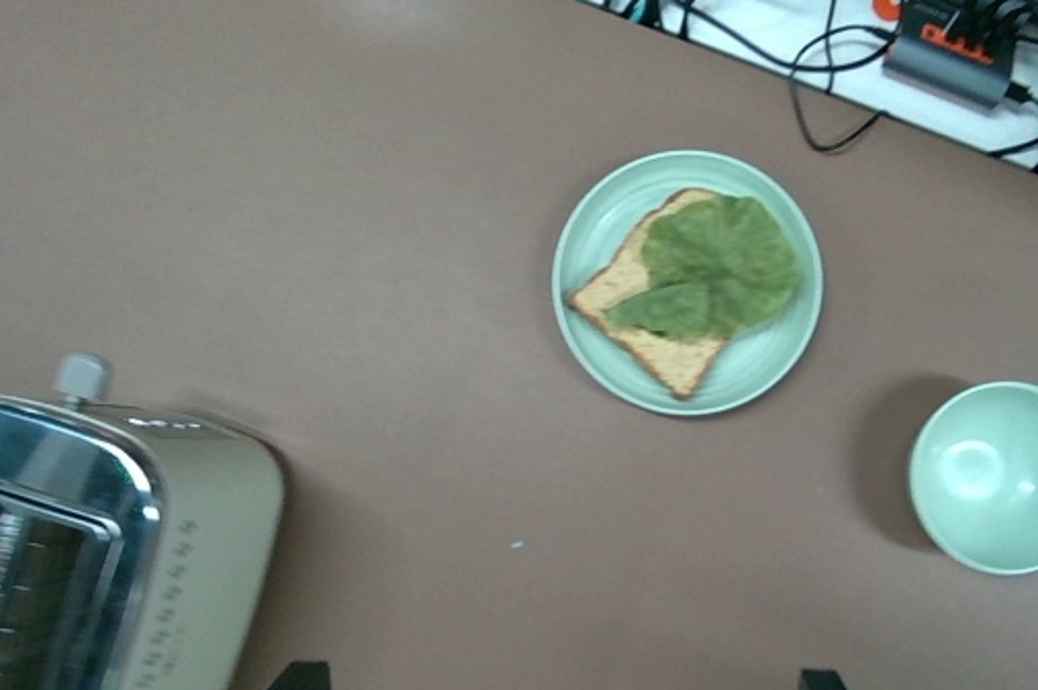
Compared to 0.5 m, is the blue plate at (761, 354) wider?
nope
How far away from the viewer does the blue plate at (761, 354) sit, in m?
0.603 m
